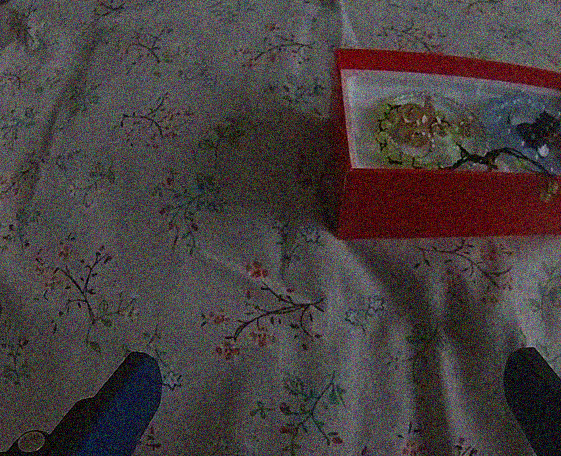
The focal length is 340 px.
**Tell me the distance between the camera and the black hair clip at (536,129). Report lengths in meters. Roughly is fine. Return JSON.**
{"value_m": 0.19}

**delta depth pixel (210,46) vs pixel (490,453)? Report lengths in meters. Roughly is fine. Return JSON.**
{"value_m": 0.14}

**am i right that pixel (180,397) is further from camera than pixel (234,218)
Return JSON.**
{"value": false}

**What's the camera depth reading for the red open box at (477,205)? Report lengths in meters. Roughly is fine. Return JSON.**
{"value_m": 0.18}

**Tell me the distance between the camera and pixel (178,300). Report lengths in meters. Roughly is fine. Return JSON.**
{"value_m": 0.20}

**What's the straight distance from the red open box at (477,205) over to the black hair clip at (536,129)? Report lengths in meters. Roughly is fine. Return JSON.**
{"value_m": 0.06}

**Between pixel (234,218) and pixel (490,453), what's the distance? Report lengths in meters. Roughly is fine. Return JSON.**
{"value_m": 0.18}

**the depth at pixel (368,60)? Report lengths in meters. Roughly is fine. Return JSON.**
{"value_m": 0.22}

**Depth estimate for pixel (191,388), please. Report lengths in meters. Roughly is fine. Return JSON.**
{"value_m": 0.18}

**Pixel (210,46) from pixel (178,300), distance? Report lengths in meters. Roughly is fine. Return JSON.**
{"value_m": 0.20}

